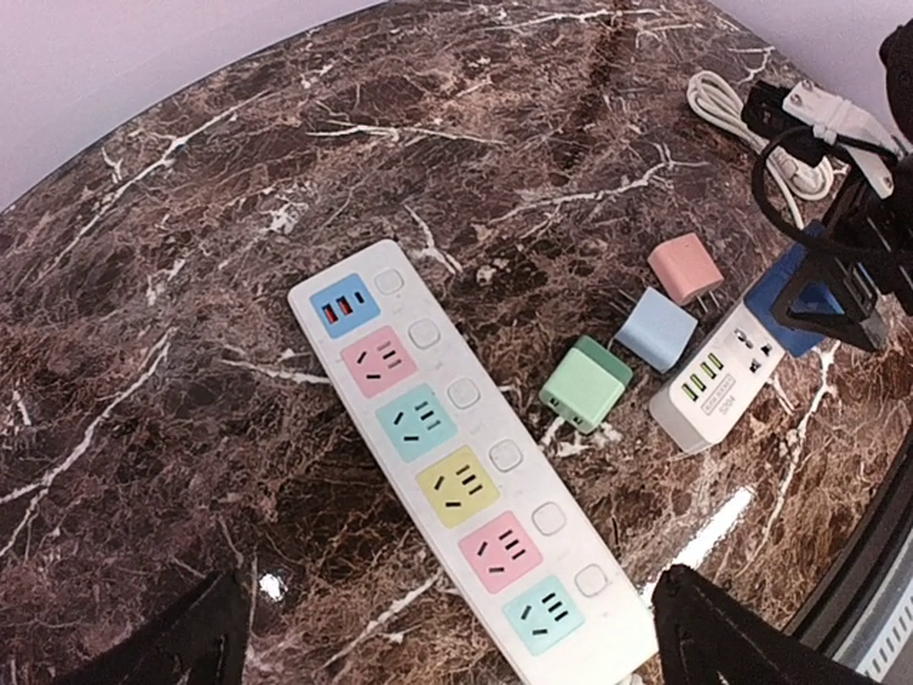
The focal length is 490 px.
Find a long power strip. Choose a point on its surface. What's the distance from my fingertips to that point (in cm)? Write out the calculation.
Where the fingertips would meet: at (456, 604), depth ≈ 9.2 cm
Long power strip: at (457, 478), depth ≈ 25.4 cm
Ahead = object depth − fingertip depth = 25.4 − 9.2 = 16.2 cm
Right of the fingertips ≈ 0.4 cm
Down from the fingertips ≈ 1.7 cm
Total distance = √(ahead² + right² + down²) = √(16.2² + 0.4² + 1.7²) = 16.3 cm
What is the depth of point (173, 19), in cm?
37.0
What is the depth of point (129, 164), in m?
0.38
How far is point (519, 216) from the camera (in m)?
0.36
